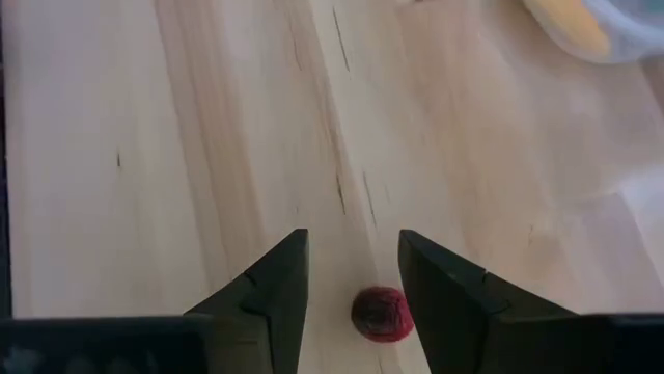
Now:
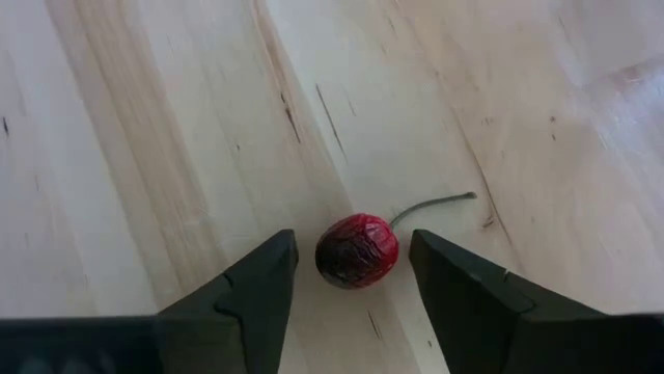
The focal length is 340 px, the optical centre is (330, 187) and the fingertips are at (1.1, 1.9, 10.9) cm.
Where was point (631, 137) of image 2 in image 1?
[585, 252]
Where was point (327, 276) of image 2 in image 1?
[357, 323]
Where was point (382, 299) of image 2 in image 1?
[392, 355]
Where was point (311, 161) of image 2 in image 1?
[351, 230]
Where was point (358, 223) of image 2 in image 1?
[384, 297]
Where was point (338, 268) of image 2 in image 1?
[368, 319]
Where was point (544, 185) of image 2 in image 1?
[518, 277]
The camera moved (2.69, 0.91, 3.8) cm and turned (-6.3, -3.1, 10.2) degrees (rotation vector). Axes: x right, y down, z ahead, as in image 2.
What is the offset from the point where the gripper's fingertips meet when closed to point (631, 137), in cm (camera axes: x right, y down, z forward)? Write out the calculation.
Match in image 1: (585, 252)
Lens distortion: small
Without the rotation = (585, 252) rotated by (6.3, 3.1, -10.2) degrees = (617, 167)
Disparity in y = 167 - 137 = 30 px
Pixels from centre = 167 - 187 = -20 px
Depth = (focal length × move down - pixels from centre × move ahead) / disparity = (340 × 0.91 - (-20) × 3.8) / 30 = (309.4 - (-76)) / 30 = 385.4 / 30 = 12.8 cm
Right of the camera ≈ 11.5 cm
Down from the camera ≈ -1.9 cm
From the fingertips = (right, down, depth) - fingertips = (11.5, -1.9, 12.8) - (1.1, 1.9, 10.9) = (10.4, -3.8, 1.9) cm
Between the fingers? no
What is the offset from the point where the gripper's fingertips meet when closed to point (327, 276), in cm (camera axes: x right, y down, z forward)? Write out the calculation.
Match in image 1: (357, 323)
Lens distortion: small
Without the rotation = (357, 323) rotated by (6.3, 3.1, -10.2) degrees = (394, 274)
Disparity in x = 394 - 327 = 67 px
Pixels from centre = 394 - 330 = 64 px
Depth = (focal length × move right - pixels from centre × move ahead) / disparity = (340 × 2.69 - 64 × 3.8) / 67 = (914.6 - 243.2) / 67 = 671.4 / 67 = 10.0 cm
Right of the camera = (x - centre x) × depth / focal length = (327 - 330) × 10.0 / 340 = -0.1 cm
Down from the camera = (y - centre y) × depth / focal length = (276 - 187) × 10.0 / 340 = 2.6 cm
From the fingertips = (right, down, depth) - fingertips = (-0.1, 2.6, 10.0) - (1.1, 1.9, 10.9) = (-1.2, 0.7, -0.9) cm
Between the fingers? yes
